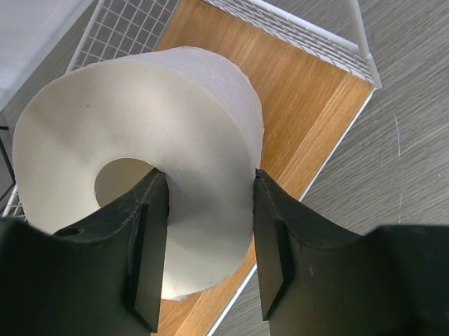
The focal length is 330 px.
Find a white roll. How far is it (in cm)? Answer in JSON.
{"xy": [179, 109], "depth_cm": 12.5}
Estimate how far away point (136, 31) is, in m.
0.326
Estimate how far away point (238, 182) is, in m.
0.132
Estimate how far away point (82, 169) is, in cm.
13.7
